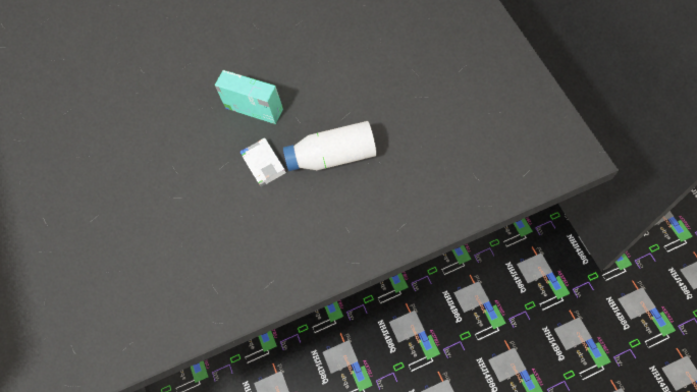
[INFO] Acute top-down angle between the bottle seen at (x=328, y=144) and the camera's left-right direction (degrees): 13
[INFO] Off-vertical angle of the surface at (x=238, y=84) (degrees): 90
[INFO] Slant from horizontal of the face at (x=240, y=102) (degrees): 90
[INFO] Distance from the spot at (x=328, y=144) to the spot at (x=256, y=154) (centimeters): 10
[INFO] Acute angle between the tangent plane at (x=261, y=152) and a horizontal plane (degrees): 0
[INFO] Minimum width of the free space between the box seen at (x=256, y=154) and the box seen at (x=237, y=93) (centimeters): 3
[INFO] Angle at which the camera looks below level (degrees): 67
